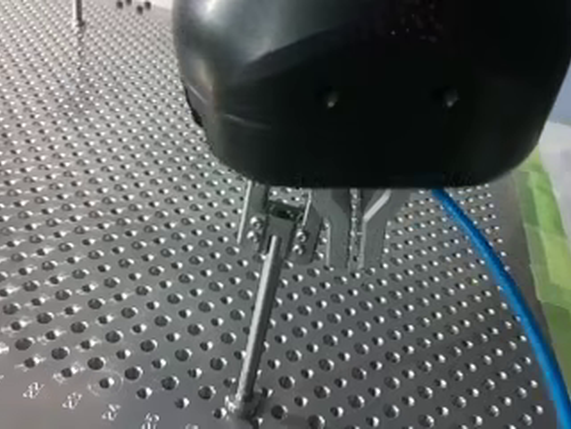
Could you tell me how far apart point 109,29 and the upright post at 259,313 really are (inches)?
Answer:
Approximately 22.9 inches.
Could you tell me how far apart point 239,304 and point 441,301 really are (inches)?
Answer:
Approximately 5.8 inches.
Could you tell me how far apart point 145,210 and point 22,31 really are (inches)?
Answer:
Approximately 14.7 inches.
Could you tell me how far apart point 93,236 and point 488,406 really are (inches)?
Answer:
Approximately 10.8 inches.
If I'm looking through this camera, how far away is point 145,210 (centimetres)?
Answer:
41.0 centimetres.
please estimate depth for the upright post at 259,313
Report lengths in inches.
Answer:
Roughly 9.7 inches.
